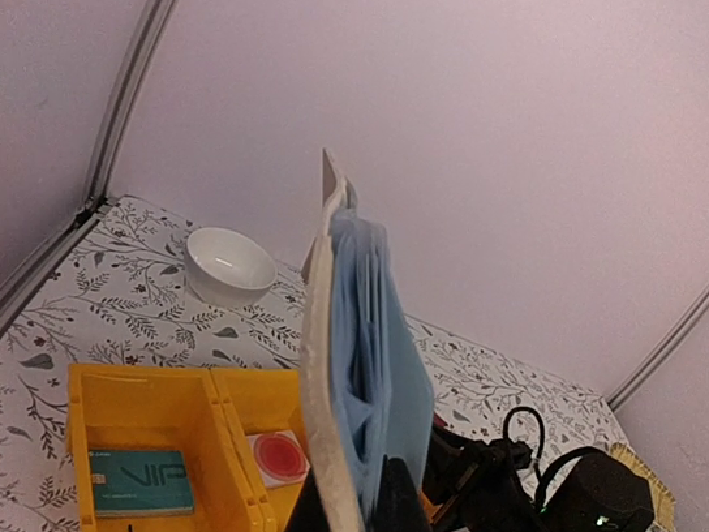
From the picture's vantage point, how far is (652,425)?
0.836 meters

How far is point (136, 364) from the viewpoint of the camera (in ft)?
1.323

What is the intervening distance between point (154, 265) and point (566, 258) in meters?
0.678

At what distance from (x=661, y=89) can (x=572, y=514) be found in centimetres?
69.3

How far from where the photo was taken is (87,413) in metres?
0.302

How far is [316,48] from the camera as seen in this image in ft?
1.794

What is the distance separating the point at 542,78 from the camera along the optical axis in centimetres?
58.2

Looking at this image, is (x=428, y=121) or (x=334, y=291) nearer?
(x=334, y=291)

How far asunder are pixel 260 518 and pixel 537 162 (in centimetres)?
62.1

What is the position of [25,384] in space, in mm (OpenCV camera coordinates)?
(-292, 107, 311)

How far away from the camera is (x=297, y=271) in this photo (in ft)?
2.329

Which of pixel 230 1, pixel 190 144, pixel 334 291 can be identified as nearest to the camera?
pixel 334 291

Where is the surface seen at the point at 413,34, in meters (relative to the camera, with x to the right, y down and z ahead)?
(0.081, -0.314, 0.545)

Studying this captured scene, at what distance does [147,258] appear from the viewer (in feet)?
1.762

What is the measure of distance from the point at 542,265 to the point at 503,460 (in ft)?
1.655

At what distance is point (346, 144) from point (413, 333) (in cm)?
33.1

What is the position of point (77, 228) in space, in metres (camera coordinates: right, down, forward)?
(-0.382, -0.049, 0.529)

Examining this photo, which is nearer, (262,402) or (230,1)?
(262,402)

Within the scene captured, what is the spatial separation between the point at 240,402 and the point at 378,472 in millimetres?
337

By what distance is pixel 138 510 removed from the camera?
275 mm

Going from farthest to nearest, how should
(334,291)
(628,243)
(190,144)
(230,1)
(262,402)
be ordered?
1. (628,243)
2. (190,144)
3. (230,1)
4. (262,402)
5. (334,291)

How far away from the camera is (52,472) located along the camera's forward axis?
0.881ft

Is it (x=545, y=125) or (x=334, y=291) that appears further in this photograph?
(x=545, y=125)
